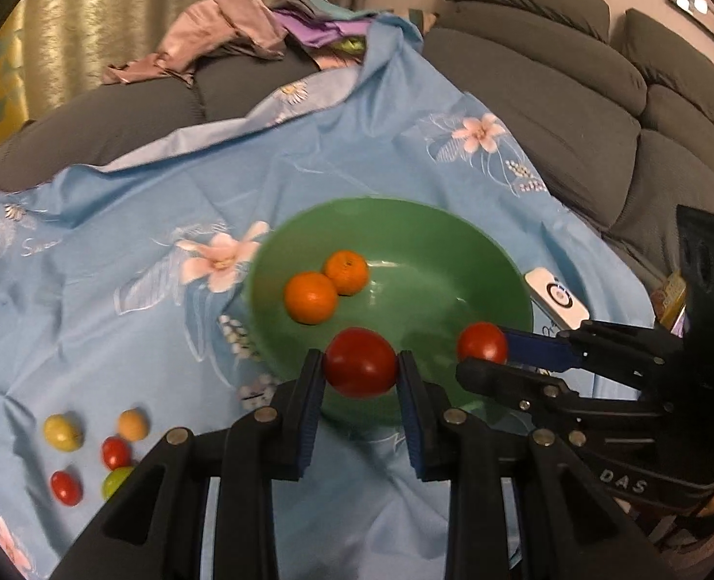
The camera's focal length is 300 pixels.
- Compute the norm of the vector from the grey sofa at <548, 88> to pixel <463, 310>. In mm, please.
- ~692 mm
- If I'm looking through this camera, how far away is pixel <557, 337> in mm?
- ~135 mm
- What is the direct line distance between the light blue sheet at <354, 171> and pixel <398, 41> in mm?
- ~395 mm
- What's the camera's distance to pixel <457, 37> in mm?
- ~586 mm
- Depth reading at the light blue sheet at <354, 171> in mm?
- ~461 mm
